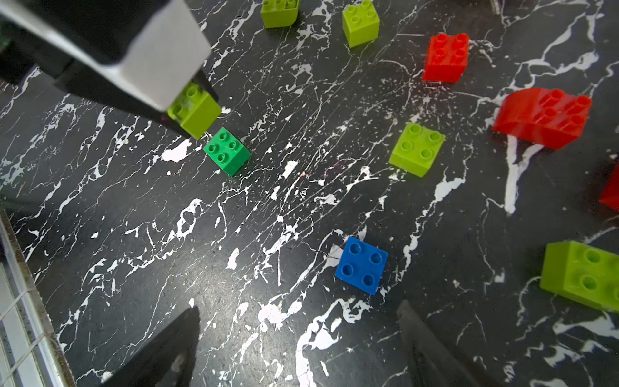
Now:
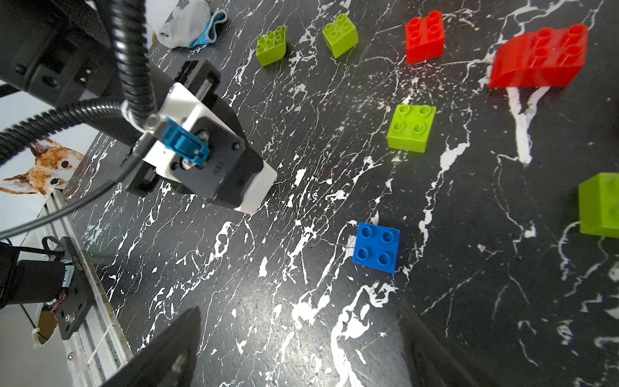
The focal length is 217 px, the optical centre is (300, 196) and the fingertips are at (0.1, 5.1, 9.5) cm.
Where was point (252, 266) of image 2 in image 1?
[220, 255]
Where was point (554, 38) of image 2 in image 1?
[561, 101]
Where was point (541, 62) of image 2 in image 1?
[547, 121]
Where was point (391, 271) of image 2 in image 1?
[373, 293]
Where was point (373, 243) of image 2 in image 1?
[360, 261]
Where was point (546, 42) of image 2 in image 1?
[554, 103]
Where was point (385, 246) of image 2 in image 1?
[372, 268]
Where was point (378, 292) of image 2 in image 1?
[353, 307]
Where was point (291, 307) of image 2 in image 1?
[259, 308]
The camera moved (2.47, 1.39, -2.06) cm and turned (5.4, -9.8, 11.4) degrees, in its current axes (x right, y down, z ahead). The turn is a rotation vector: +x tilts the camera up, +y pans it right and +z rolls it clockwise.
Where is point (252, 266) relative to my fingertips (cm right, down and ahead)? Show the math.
Same point in image 1: (220, 255)
Lens distortion: small
Without the rotation = (220, 255) rotated by (-5.4, 9.8, -11.4) degrees = (273, 286)
Disparity in x = 273 - 252 = 21 px
Pixels from centre = 273 - 300 = -27 px
Depth = (focal length * move right - pixels from centre * move ahead) / disparity = (217 * 2.47 - (-27) * (-2.06)) / 21 = (535.99 - 55.62) / 21 = 480.37 / 21 = 22.9 cm
Right of the camera ≈ -5.1 cm
Down from the camera ≈ 6.9 cm
From the fingertips = (right, down, depth) - fingertips = (-5.1, 6.9, 22.9) - (0.1, 5.1, 9.5) = (-5.2, 1.8, 13.4) cm
Is that point where the fingertips would close? no
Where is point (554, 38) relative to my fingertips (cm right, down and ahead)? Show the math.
Same point in image 1: (561, 101)
Lens distortion: small
Without the rotation = (561, 101) rotated by (-5.4, 9.8, -11.4) degrees = (626, 41)
Disparity in x = 626 - 554 = 72 px
Pixels from centre = 626 - 300 = 326 px
Depth = (focal length * move right - pixels from centre * move ahead) / disparity = (217 * 2.47 - 326 * (-2.06)) / 72 = (535.99 - (-671.56)) / 72 = 1207.55 / 72 = 16.8 cm
Right of the camera ≈ 19.6 cm
Down from the camera ≈ -11.4 cm
From the fingertips = (right, down, depth) - fingertips = (19.6, -11.4, 16.8) - (0.1, 5.1, 9.5) = (19.5, -16.5, 7.3) cm
Is that point where the fingertips would close? no
